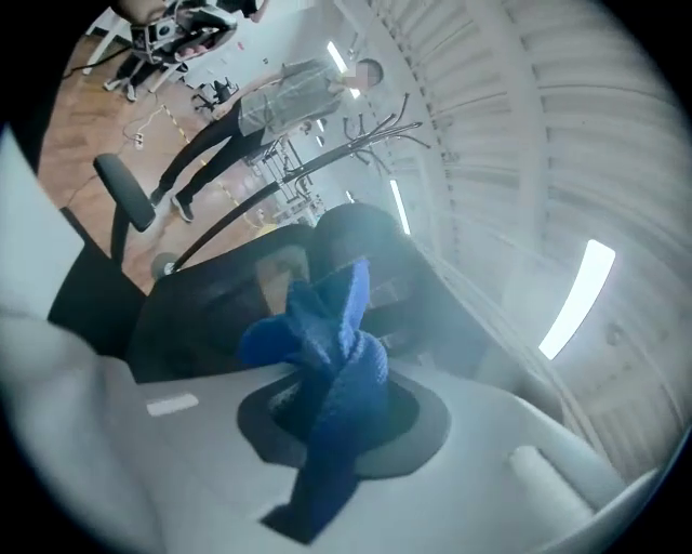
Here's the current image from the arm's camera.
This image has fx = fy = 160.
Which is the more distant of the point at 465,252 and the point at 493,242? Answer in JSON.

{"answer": "point at 465,252"}

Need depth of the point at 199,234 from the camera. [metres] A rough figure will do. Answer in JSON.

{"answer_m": 1.1}

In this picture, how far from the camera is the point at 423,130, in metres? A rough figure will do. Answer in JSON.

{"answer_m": 1.8}

